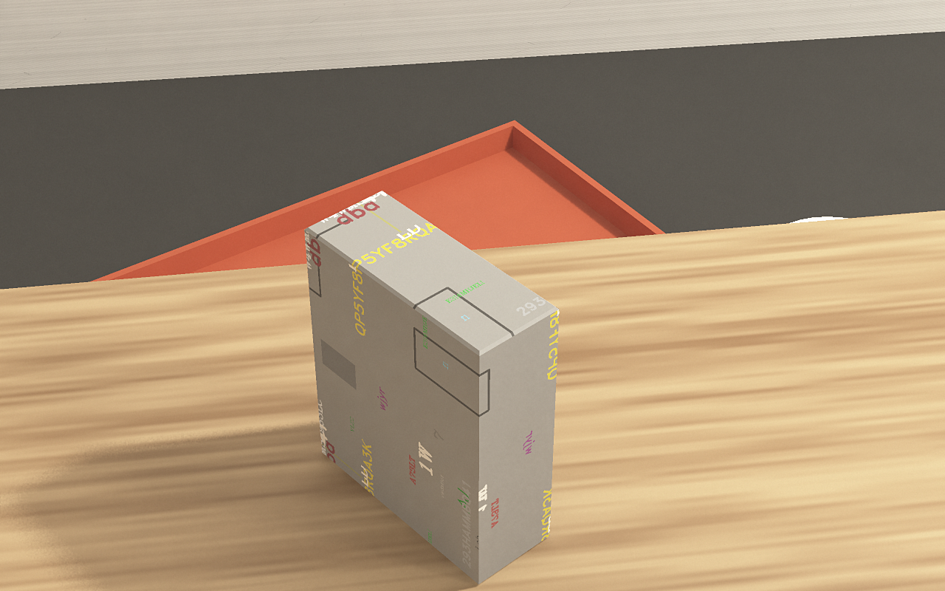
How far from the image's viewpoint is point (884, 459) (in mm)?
510

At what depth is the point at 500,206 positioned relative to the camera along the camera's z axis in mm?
1033

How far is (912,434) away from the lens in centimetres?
51.9

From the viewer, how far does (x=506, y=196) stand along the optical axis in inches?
40.99

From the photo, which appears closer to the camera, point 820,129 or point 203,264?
point 203,264

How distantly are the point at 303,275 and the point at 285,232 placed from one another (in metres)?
0.43

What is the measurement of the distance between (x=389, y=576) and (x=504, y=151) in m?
0.64

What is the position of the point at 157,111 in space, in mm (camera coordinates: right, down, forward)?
(-218, -127, 1127)

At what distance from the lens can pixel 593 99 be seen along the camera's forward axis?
1139mm

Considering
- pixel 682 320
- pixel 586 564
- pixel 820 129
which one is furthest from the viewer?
pixel 820 129

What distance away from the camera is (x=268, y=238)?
100.1 cm

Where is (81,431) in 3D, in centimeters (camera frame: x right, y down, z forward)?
(-12.5, 4.3, 52.0)

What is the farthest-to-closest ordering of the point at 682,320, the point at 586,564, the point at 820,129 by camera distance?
1. the point at 820,129
2. the point at 682,320
3. the point at 586,564

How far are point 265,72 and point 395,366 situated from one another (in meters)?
0.75

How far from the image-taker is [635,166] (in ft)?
3.52

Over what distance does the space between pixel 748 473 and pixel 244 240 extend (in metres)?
0.54

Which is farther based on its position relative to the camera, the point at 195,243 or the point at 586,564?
the point at 195,243

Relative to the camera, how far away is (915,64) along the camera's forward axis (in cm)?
117.6

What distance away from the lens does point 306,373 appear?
54.2 cm

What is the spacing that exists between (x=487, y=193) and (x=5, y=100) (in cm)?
35.6

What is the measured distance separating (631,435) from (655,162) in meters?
0.58

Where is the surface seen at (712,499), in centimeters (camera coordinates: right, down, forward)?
(7.3, 6.2, 49.6)

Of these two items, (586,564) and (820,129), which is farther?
(820,129)
